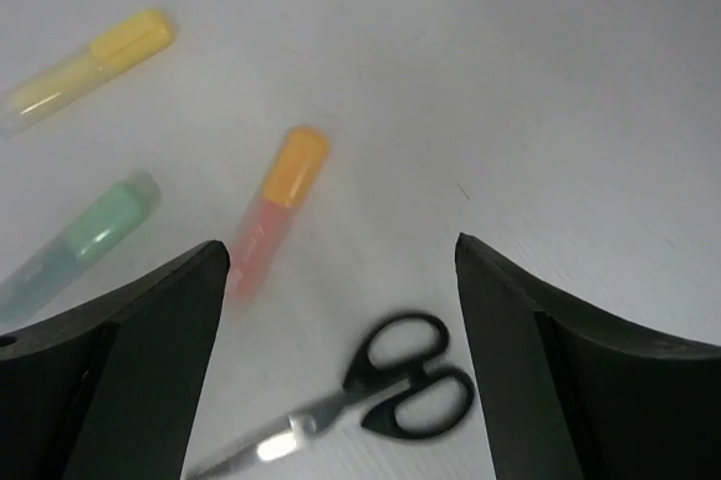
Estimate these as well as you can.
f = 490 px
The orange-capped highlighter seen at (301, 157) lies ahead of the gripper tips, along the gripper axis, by eleven centimetres.
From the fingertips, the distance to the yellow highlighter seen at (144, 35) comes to twenty-two centimetres.
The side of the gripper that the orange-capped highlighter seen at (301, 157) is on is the left.
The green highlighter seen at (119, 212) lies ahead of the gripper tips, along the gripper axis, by eight centimetres.
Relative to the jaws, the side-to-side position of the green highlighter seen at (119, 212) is thirteen centimetres left.
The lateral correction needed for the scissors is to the right.
